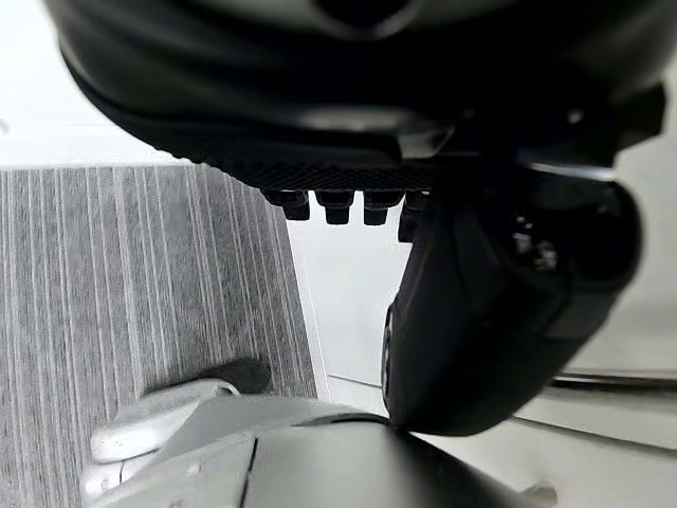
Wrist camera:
Quick one: depth of the point at (126,39)?
~0.044 m.
Check if the point at (511,435) is closer to camera than the point at (370,436). Return a boolean.
False
depth from camera for the point at (271,108)
~0.050 m.
distance camera the point at (609,326)
~0.110 m.
Using depth, how far is the point at (511,435) from the point at (126,39)?
~0.199 m.
Determine whether the point at (128,254) is positioned at a distance of less than 0.3 m from the camera. Return a boolean.
False
Calculate the distance from the point at (266,346) to the point at (271,108).
~0.578 m.
